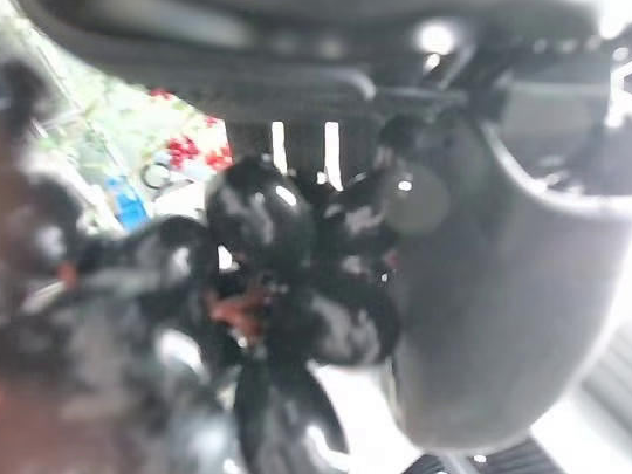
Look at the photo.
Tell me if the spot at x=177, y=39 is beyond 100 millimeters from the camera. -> No.
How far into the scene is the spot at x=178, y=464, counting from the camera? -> 86 millimeters or so.
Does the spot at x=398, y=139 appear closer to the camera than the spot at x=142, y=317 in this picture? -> Yes.
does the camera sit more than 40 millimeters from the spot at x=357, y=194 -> Yes.
